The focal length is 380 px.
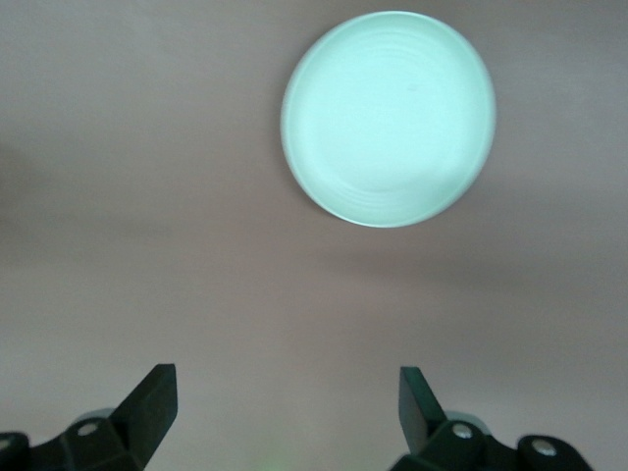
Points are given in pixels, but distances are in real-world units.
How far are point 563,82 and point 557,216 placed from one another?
15.7cm

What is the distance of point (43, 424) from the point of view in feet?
1.93

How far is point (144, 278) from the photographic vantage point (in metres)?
0.50

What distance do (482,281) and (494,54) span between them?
0.27 m

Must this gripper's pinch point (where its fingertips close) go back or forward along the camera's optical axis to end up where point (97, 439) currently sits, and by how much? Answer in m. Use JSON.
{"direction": "back", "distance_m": 0.062}

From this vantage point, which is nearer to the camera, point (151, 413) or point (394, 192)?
point (151, 413)

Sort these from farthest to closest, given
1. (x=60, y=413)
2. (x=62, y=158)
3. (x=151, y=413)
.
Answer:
1. (x=60, y=413)
2. (x=62, y=158)
3. (x=151, y=413)

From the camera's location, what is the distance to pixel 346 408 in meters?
0.58

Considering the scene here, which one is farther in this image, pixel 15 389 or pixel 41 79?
pixel 15 389

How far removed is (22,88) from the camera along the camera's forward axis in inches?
16.65

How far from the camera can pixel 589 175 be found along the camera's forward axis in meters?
0.45

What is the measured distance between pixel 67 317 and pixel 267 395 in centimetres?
30.5

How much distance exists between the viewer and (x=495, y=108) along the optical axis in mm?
428

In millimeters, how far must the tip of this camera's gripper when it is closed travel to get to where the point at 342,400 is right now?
451

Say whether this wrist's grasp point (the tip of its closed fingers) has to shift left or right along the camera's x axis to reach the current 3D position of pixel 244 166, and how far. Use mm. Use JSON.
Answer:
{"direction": "left", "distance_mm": 74}

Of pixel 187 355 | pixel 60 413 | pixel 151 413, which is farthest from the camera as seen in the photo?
pixel 60 413

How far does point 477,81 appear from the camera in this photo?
1.333 feet

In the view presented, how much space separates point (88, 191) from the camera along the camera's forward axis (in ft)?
1.52

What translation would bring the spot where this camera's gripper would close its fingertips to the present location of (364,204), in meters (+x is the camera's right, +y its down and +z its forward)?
(0.069, -0.099, 0.296)

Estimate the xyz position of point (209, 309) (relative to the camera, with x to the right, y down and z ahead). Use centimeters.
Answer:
(-14.6, 9.9, 51.8)

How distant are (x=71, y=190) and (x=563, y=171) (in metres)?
0.60

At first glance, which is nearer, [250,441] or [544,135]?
[544,135]

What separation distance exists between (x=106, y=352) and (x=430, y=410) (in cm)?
55.8

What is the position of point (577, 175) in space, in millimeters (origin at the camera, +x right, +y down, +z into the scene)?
(314, -75, 453)

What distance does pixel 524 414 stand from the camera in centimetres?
57.6

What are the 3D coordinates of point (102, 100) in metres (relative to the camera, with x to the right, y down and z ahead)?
(-0.243, -0.155, 0.427)

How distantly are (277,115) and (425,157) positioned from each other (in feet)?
0.58
